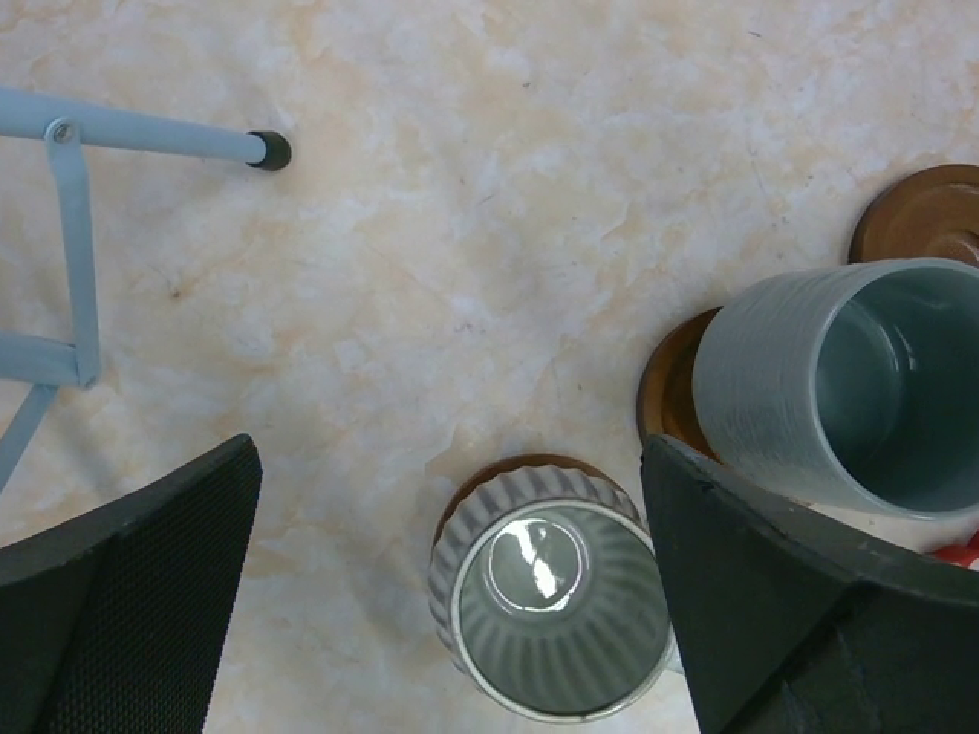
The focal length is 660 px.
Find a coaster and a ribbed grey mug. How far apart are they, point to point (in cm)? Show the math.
Coaster: pixel (959, 214), depth ~ 34.2 cm
Ribbed grey mug: pixel (878, 398), depth ~ 30.2 cm
Difference in the image plane ~ 11.7 cm
Depth difference = 34.2 - 30.2 = 4.0 cm
Straight-line distance = sqrt(difference in the image plane**2 + depth difference**2) = sqrt(11.7**2 + 4.0**2) = 12.4 cm
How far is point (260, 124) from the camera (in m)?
0.35
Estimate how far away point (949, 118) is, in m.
0.36
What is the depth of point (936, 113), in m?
0.36
